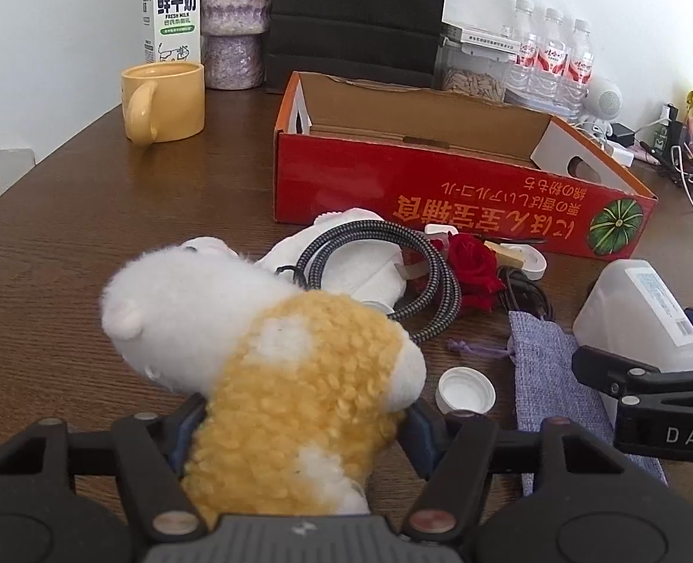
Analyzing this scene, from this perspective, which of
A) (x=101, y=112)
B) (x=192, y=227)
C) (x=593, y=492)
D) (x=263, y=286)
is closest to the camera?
(x=593, y=492)

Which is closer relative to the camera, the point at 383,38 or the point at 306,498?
the point at 306,498

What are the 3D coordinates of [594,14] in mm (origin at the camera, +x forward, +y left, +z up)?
(626, -488, 504)

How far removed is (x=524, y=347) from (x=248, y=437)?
0.553 feet

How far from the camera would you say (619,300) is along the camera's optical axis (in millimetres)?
204

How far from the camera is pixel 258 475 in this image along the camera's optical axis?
0.092m

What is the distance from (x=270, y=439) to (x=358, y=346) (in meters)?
0.034

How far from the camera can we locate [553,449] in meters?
0.081

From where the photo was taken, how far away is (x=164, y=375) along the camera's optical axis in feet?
0.412

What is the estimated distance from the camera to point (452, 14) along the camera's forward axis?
2.142 ft

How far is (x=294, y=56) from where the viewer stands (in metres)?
0.605

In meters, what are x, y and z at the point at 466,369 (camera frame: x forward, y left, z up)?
(0.218, -0.062, -0.045)

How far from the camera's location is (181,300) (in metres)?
0.126

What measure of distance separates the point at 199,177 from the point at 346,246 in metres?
0.181

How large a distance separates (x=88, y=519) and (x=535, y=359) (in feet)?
0.708

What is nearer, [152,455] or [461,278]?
[152,455]

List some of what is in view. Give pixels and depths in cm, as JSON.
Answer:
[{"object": "yellow mug", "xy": [160, 100], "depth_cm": 40.1}, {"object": "purple cloth pouch", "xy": [556, 381], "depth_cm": 21.2}, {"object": "open red cardboard box", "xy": [455, 194], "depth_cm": 30.8}, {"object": "brown table", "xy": [42, 275], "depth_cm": 24.2}]

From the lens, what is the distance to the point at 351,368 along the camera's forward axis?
0.370 ft
